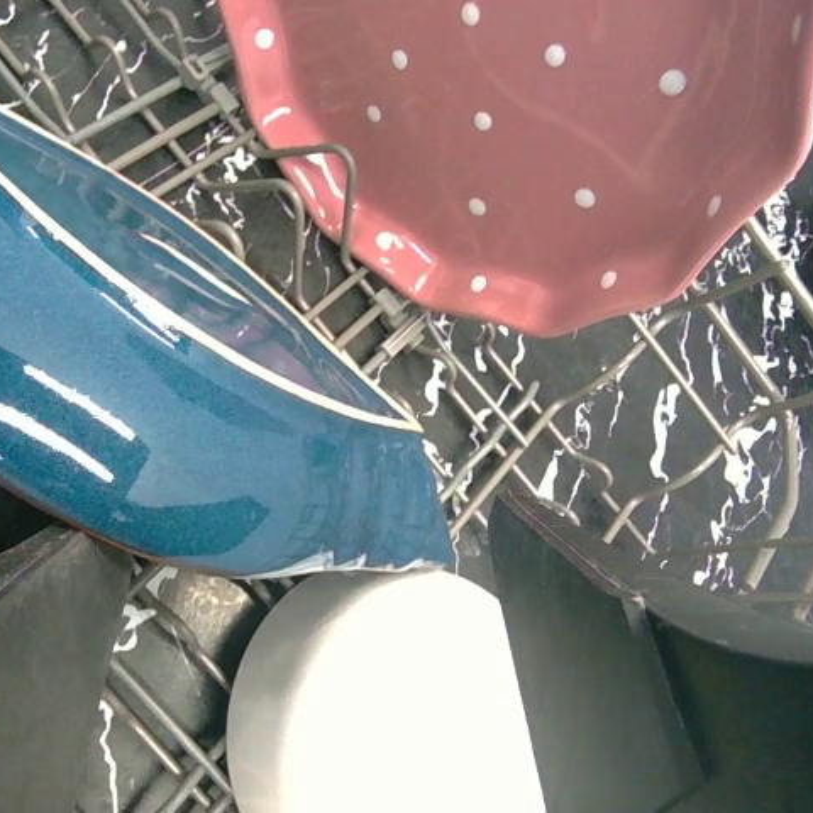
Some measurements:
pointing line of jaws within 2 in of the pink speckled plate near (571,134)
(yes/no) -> No
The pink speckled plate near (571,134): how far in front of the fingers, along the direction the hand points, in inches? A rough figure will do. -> 5 in
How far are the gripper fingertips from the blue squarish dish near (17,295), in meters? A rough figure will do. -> 0.06 m
